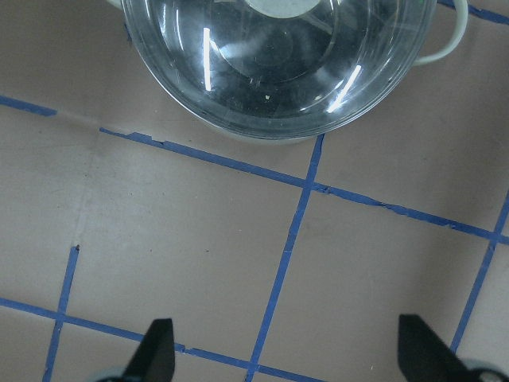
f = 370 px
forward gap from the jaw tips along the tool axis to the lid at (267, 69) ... 0.239 meters
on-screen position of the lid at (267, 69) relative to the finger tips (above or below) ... above
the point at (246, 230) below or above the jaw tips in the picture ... above
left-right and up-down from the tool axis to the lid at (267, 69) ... left 0.001 meters, up 0.157 meters
